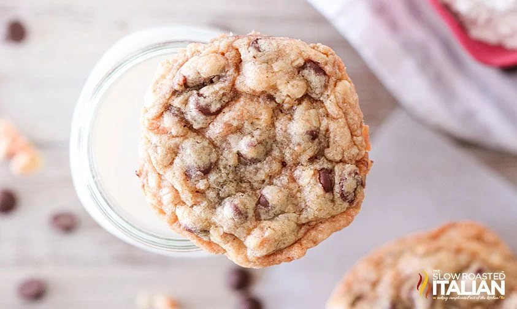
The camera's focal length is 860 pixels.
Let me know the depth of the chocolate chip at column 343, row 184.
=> 293 mm
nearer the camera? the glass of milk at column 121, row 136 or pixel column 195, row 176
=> pixel column 195, row 176
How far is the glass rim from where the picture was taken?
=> 335 mm
